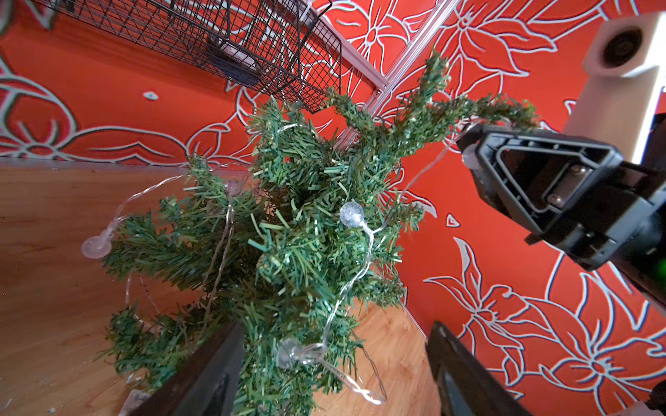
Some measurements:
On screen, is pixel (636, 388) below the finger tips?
Yes.

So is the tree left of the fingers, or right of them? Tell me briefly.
For the tree, it's left.

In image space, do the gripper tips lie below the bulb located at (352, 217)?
Yes.

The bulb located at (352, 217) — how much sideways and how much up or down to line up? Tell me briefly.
Move the gripper 1.1 cm to the right and 0.6 cm up.

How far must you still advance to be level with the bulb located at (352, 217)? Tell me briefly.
Something like 7.6 cm.

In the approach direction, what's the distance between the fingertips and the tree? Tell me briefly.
Something like 4.6 cm.

